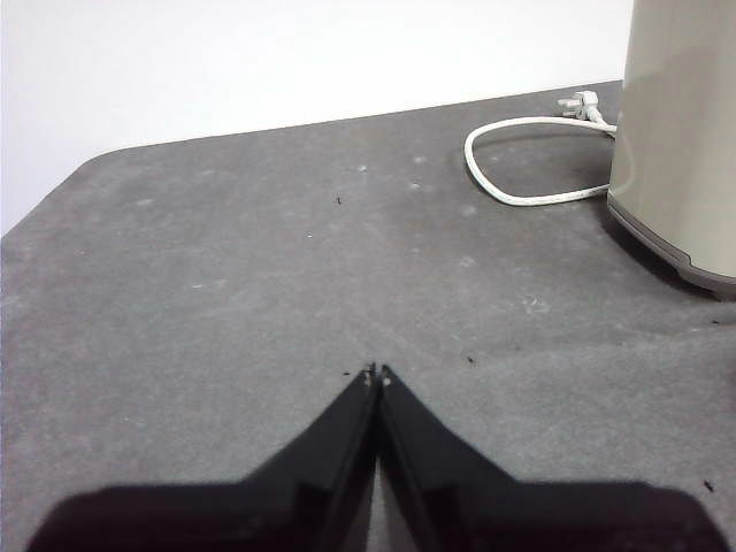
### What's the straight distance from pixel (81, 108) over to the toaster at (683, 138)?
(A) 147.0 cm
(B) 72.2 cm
(B) 72.2 cm

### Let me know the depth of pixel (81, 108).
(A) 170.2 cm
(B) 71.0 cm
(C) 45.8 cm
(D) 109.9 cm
(B) 71.0 cm

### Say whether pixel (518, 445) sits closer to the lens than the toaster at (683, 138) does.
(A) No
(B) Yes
(B) Yes

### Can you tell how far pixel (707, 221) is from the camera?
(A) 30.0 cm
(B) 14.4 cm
(A) 30.0 cm

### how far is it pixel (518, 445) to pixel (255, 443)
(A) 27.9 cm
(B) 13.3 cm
(B) 13.3 cm

